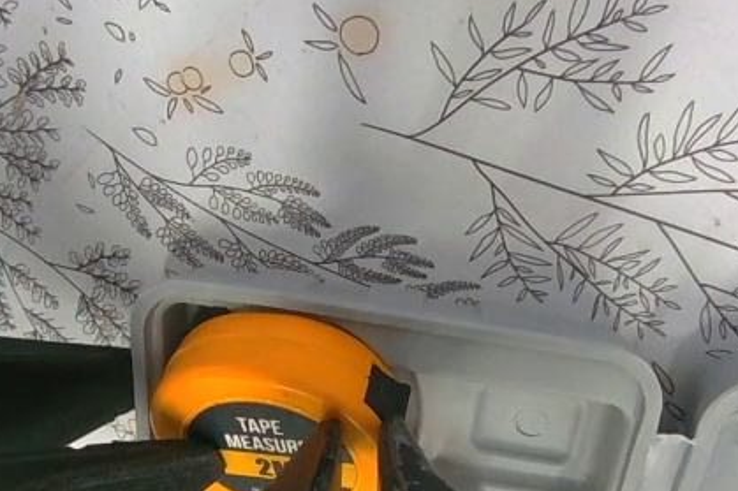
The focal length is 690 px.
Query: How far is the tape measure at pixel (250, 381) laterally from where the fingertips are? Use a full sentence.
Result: For the fingers to line up with the tape measure at pixel (250, 381), the hand should shift 2.2 centimetres to the left.
